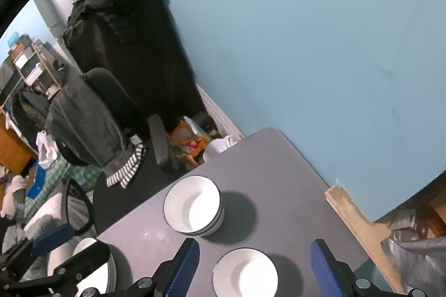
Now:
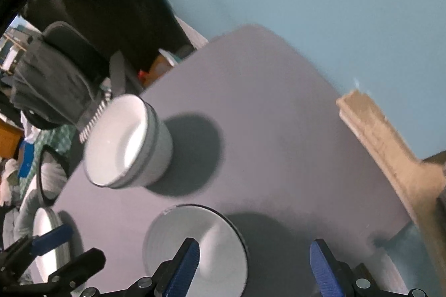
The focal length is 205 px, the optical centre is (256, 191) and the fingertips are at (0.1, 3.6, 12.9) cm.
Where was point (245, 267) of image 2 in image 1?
[276, 282]
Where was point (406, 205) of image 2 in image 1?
[365, 249]
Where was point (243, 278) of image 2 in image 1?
[273, 290]
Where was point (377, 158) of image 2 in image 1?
[347, 224]
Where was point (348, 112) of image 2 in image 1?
[330, 199]
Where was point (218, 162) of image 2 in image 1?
[254, 226]
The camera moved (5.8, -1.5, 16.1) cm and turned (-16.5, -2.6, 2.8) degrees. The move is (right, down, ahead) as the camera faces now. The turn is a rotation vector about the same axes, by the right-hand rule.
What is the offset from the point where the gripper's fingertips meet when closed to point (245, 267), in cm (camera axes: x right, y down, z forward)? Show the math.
Match in image 1: (276, 282)
Lens distortion: too large to triangulate
Estimated depth ≈ 16.6 cm
Right of the camera ≈ -1.0 cm
Down from the camera ≈ 6.5 cm
From the fingertips = (right, down, depth) - fingertips = (-1.0, 6.5, 16.6) - (0.1, 3.6, 12.9) = (-1.1, 2.9, 3.7) cm
Between the fingers? no
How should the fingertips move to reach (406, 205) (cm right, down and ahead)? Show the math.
Match in image 1: (365, 249)
Lens distortion: too large to triangulate
Estimated depth ≈ 16.6 cm
Right of the camera ≈ 15.1 cm
Down from the camera ≈ 1.4 cm
From the fingertips = (right, down, depth) - fingertips = (15.1, 1.4, 16.6) - (0.1, 3.6, 12.9) = (15.0, -2.2, 3.7) cm
Between the fingers? no
